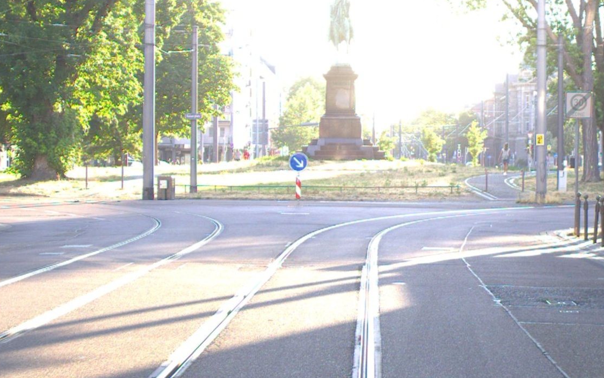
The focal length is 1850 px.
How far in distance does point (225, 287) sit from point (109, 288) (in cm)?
140

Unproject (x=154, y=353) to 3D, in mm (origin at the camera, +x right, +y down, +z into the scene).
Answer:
(-1175, 1307, 14825)

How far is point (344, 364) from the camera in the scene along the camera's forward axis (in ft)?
46.7

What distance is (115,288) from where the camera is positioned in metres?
22.3

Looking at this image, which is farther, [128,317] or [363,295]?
[363,295]

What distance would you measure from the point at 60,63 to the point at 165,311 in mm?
61027

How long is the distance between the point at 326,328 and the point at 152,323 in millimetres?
1677

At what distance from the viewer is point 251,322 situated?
1778cm

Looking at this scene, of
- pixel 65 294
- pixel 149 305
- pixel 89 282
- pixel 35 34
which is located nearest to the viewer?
pixel 149 305

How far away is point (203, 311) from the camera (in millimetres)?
18987

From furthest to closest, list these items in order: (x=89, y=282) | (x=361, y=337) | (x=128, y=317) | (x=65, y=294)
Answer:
(x=89, y=282) > (x=65, y=294) > (x=128, y=317) > (x=361, y=337)

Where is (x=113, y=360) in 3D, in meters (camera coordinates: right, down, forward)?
(-1.45, 1.31, 14.32)

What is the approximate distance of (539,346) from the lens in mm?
15588

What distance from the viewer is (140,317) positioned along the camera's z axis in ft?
59.5

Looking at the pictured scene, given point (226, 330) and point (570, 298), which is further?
point (570, 298)

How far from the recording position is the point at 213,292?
2150cm

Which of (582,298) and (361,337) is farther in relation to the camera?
(582,298)

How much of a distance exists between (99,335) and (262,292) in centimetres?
590

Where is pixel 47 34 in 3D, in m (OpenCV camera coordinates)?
(-10.83, -6.54, 79.36)

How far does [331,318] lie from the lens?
1835 centimetres

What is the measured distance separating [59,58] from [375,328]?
207 feet

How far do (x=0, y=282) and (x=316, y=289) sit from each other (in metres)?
4.08

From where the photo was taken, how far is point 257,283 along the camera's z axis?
23.4 m
